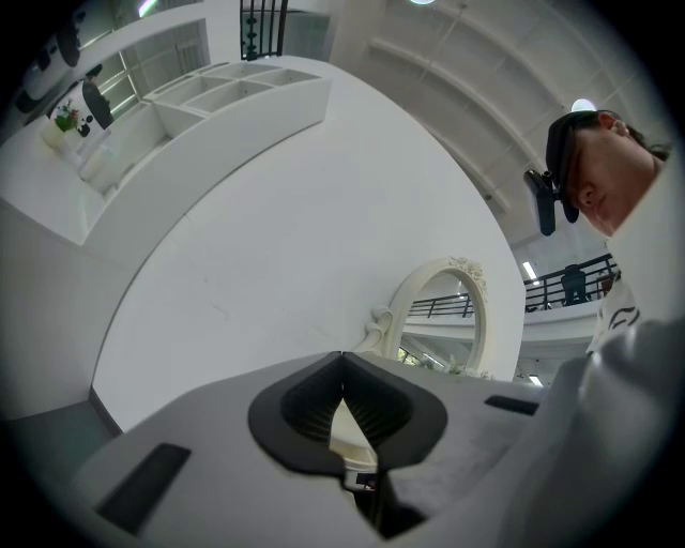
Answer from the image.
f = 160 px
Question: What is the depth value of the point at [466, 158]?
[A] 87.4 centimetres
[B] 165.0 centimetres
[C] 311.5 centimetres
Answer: [C] 311.5 centimetres

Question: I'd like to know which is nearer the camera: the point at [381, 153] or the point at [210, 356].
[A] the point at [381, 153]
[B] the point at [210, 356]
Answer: [B] the point at [210, 356]

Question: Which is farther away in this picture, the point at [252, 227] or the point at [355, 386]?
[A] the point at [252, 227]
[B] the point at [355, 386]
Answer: [A] the point at [252, 227]

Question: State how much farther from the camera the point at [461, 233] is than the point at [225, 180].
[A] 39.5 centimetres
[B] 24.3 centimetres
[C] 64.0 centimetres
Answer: [B] 24.3 centimetres

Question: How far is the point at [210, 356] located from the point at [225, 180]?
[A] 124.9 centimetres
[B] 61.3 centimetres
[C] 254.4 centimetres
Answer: [B] 61.3 centimetres

